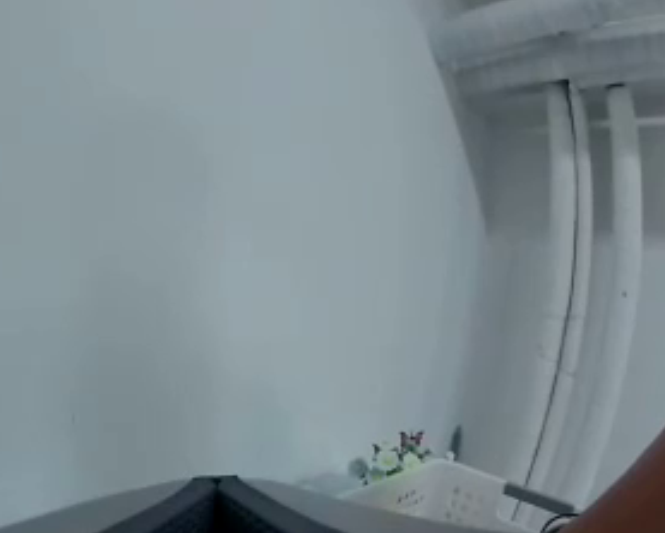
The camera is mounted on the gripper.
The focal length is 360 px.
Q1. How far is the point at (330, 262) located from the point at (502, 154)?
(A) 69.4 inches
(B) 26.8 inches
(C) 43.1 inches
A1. (C) 43.1 inches

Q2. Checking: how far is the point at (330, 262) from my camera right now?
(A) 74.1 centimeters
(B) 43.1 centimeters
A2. (A) 74.1 centimeters

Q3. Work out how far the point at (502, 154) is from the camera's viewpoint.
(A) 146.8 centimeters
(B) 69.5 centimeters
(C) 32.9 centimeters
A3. (A) 146.8 centimeters

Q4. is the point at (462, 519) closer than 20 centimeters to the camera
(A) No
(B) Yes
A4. (A) No

